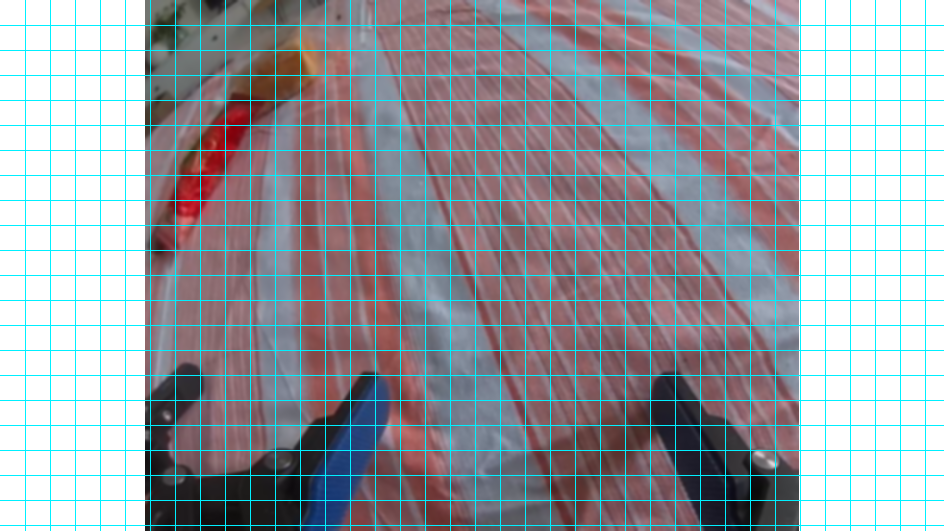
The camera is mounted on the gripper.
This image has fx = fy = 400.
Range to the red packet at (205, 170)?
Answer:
9.8 inches
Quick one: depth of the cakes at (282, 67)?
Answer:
10.8 inches
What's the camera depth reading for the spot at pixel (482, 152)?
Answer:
7.5 inches
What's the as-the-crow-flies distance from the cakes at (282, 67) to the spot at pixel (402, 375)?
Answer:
10.9 inches
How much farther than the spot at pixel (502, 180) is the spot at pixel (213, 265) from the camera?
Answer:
1.7 inches
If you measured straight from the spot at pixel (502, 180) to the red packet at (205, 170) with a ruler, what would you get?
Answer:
9.1 inches
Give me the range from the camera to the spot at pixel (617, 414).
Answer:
4.5 inches
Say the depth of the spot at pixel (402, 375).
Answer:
5.6 inches
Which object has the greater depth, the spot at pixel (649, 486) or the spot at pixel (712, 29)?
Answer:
the spot at pixel (712, 29)
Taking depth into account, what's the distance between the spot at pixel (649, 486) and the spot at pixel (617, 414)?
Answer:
1.0 inches
